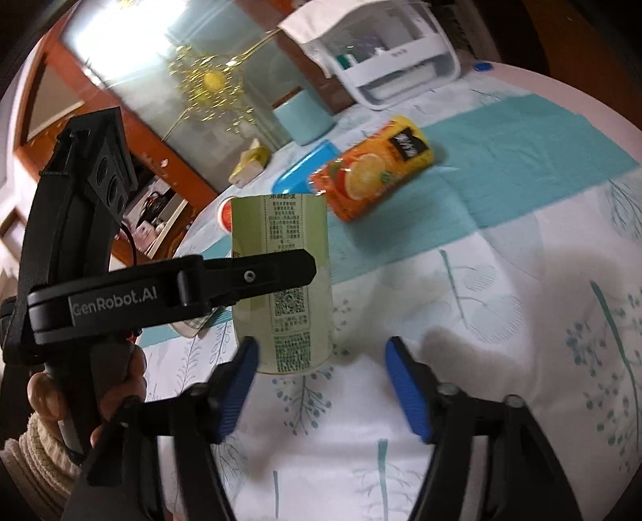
Between the spot at pixel (181, 211) and the spot at pixel (477, 171), what's closest to the camera?
A) the spot at pixel (477, 171)
B) the spot at pixel (181, 211)
A) the spot at pixel (477, 171)
What is the depth value of the spot at pixel (491, 166)?
A) 17.8 cm
B) 34.7 cm
A) 17.8 cm
i need the depth for the spot at pixel (468, 222)
A) 26.8 cm
B) 10.5 cm
C) 16.8 cm
C) 16.8 cm
what is distance of the spot at pixel (394, 243) to the camera
A) 20.3 cm
B) 9.6 cm
A) 20.3 cm
Depth check: which is nearer the camera, the spot at pixel (486, 155) or the spot at pixel (171, 316)?
A) the spot at pixel (486, 155)
B) the spot at pixel (171, 316)
B) the spot at pixel (171, 316)
